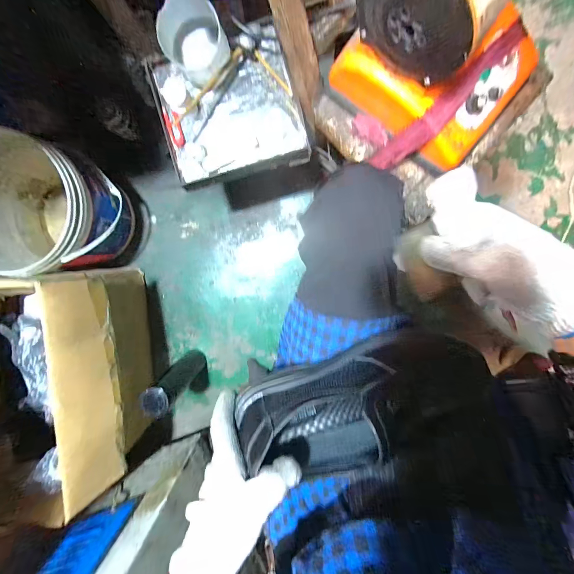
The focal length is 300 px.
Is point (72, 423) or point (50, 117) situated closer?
point (72, 423)

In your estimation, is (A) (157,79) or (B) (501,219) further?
(A) (157,79)

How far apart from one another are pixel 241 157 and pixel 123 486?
72.8 centimetres

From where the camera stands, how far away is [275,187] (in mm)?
743

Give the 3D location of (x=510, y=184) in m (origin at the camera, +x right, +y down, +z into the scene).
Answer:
(0.562, -0.259, 0.752)

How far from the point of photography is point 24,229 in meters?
0.705

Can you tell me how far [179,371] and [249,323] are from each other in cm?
20.7

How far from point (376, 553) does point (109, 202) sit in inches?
29.16

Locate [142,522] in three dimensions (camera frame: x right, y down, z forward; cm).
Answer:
(-24.3, 39.7, 50.5)

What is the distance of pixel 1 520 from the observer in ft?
1.850

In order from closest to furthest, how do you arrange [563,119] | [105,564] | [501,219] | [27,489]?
[501,219] → [105,564] → [27,489] → [563,119]

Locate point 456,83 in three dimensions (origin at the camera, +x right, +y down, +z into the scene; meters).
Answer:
(0.209, -0.251, 0.368)

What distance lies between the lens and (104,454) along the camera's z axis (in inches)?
22.09

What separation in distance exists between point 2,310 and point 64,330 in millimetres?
238

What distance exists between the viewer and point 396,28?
1.015 feet

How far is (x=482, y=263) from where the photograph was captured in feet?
0.708

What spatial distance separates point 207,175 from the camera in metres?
0.500

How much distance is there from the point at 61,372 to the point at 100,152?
52.0cm

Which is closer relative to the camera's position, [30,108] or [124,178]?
[30,108]

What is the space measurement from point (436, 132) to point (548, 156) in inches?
23.34

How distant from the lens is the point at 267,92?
49.6 cm

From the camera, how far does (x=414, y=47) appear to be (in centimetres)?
31.3

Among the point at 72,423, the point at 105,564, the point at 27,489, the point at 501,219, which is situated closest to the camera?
the point at 501,219
